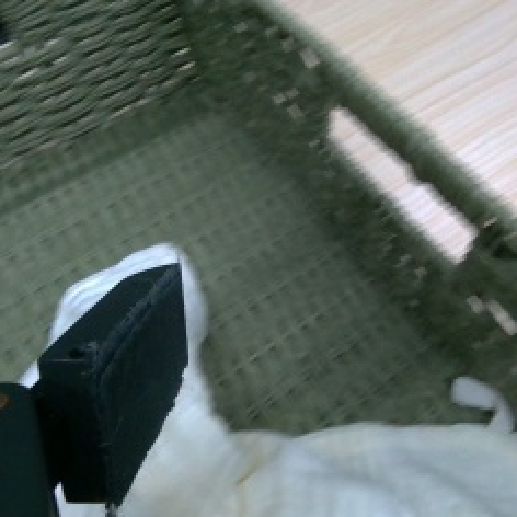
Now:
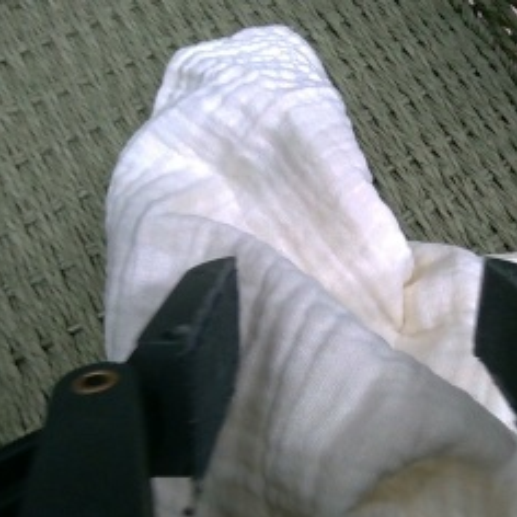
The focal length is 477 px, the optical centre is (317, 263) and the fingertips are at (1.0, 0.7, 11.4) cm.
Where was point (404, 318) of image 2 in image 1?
[241, 510]
